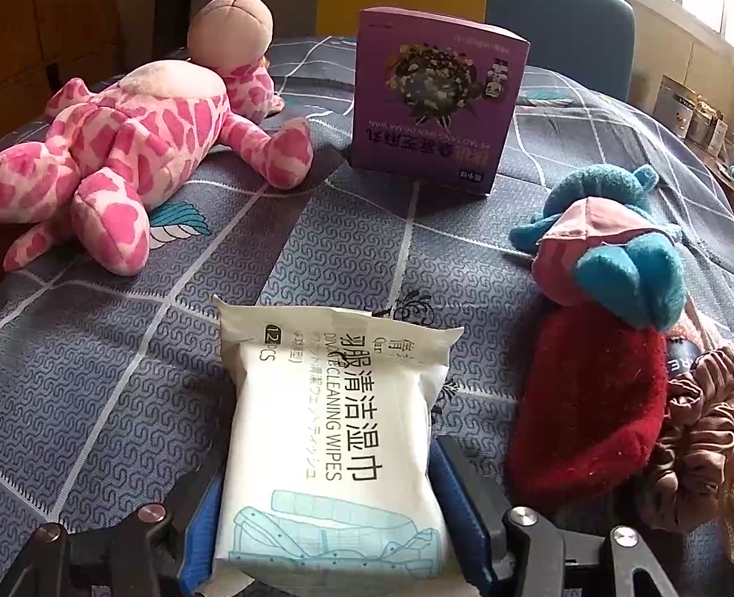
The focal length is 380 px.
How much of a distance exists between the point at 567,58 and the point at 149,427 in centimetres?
94.7

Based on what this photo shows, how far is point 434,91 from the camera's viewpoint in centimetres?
20.4

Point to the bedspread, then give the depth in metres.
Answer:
(102, 403), 0.112 metres

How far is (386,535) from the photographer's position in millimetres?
73

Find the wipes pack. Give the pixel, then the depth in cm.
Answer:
(333, 440), 9.1 cm

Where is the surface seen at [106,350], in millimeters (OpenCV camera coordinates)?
(-109, 19, 129)

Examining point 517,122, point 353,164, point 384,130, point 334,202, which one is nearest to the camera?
point 334,202

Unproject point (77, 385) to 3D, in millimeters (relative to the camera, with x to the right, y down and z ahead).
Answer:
(-117, 32, 116)

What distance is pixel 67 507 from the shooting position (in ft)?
0.27

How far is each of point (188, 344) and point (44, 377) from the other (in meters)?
0.07

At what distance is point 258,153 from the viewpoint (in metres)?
0.23

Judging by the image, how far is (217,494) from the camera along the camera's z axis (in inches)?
3.07

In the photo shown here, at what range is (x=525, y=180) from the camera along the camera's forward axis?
0.28 metres

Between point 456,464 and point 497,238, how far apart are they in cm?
16.0

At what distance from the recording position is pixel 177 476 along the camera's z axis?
99mm

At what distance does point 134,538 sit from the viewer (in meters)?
0.05

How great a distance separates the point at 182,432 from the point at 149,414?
0.02 m

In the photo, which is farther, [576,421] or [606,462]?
[576,421]

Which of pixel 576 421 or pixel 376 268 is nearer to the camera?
pixel 576 421
